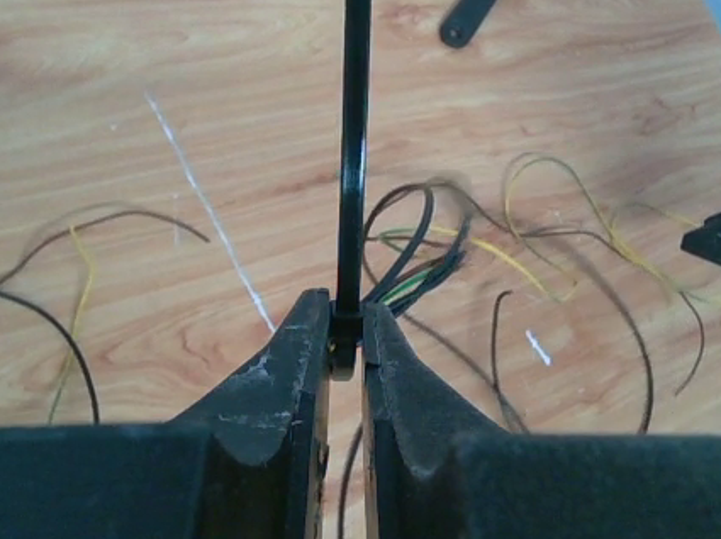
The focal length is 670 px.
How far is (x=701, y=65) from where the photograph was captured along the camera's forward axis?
61.6 centimetres

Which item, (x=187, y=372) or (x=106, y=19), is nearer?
(x=187, y=372)

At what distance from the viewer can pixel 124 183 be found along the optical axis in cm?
36.5

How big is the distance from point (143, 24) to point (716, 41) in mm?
545

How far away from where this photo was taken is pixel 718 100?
60.8 centimetres

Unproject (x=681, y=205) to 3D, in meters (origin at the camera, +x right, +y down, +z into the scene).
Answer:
(0.262, -0.052, 0.541)

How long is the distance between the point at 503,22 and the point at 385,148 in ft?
0.573

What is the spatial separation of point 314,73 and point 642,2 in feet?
1.188

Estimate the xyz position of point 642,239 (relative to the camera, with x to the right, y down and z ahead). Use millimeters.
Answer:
(216, -23, 510)

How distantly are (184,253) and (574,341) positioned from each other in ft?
0.867

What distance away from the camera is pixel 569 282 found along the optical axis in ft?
1.538

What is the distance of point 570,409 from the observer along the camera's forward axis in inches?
17.16

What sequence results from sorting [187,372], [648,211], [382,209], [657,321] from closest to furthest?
[187,372] < [382,209] < [657,321] < [648,211]

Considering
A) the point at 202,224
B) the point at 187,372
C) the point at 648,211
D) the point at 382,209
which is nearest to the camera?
the point at 187,372

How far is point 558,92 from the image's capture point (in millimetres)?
526

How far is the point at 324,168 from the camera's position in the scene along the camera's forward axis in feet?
1.375

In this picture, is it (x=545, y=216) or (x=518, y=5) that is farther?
(x=518, y=5)

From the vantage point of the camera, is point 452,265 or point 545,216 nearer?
point 452,265

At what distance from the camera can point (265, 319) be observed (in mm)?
374

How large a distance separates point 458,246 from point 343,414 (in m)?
0.360

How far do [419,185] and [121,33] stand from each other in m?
0.211

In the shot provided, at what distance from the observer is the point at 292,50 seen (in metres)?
0.437

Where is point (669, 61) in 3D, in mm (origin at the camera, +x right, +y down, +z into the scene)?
(282, -190, 596)
